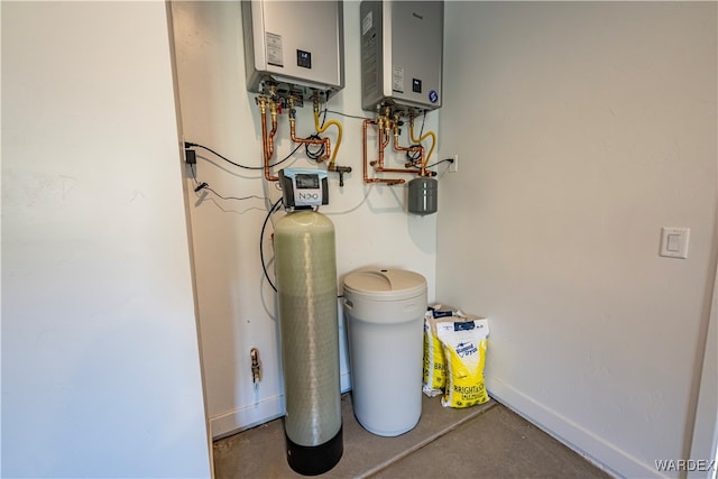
Which object is physically larger, the yellow salt bag @ column 465, row 361 or the white plastic brine tank lid?
the yellow salt bag
closest to cam between the yellow salt bag @ column 465, row 361 and the copper pipe @ column 265, row 140?
the copper pipe
What is the length of the copper pipe @ column 265, row 140 at its widest or tallest, whichever is longer?
~0.45 metres
Camera-to-white plastic brine tank lid range?
~1.90 metres
